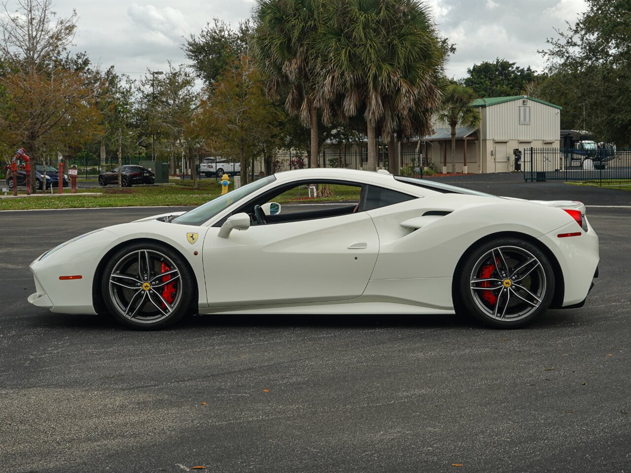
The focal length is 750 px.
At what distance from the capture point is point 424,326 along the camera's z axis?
614cm

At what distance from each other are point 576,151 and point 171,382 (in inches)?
1390

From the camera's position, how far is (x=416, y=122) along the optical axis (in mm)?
29344

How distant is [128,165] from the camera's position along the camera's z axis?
46.9 metres

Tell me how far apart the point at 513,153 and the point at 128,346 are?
5644 centimetres

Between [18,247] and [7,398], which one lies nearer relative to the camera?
[7,398]

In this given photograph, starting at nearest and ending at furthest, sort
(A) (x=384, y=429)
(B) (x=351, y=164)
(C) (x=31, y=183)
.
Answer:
(A) (x=384, y=429) → (C) (x=31, y=183) → (B) (x=351, y=164)

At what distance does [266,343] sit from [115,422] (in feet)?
6.07

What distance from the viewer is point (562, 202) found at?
268 inches

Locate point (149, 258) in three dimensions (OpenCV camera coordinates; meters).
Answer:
(-1.33, 0.18, 6.00)

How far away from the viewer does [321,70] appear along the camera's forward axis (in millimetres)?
27141

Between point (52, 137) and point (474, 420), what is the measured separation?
34250 millimetres

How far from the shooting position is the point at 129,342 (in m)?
5.71

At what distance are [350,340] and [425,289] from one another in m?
0.76

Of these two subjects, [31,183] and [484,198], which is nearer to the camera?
[484,198]

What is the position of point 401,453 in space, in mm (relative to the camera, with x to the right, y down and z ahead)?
(395, 996, 3439)

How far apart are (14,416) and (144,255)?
2.16m

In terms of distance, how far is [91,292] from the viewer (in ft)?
19.7

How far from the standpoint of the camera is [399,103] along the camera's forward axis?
26453 mm

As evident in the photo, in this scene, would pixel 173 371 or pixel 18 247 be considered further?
pixel 18 247

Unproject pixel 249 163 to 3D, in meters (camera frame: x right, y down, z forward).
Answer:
(-3.81, -4.21, 43.41)

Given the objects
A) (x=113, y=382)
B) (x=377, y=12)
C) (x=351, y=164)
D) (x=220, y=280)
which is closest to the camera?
(x=113, y=382)

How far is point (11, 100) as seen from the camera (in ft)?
108
